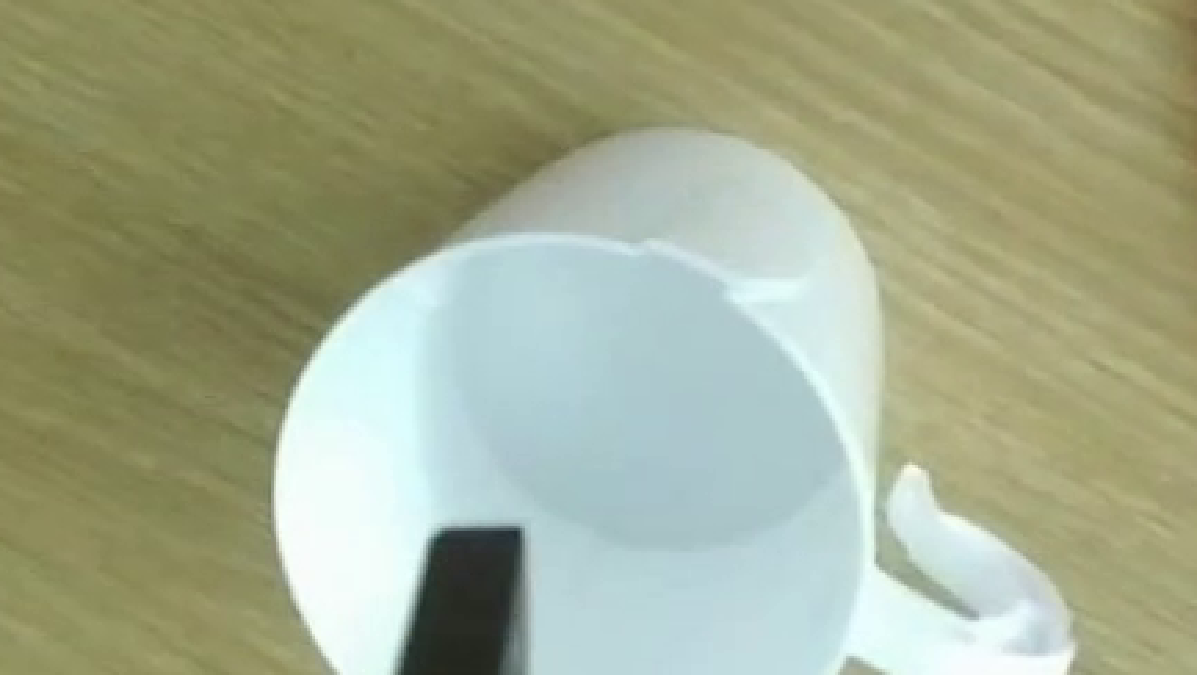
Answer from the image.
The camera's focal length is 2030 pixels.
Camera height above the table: 11.8 inches
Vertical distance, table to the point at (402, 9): 0.0 inches
